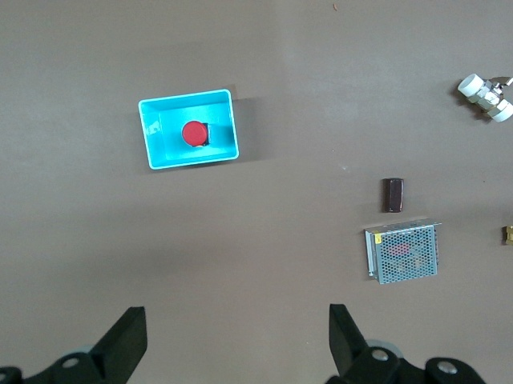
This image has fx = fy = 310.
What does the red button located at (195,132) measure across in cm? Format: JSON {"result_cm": 3.8}
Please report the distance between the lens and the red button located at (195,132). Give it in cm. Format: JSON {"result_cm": 47.7}
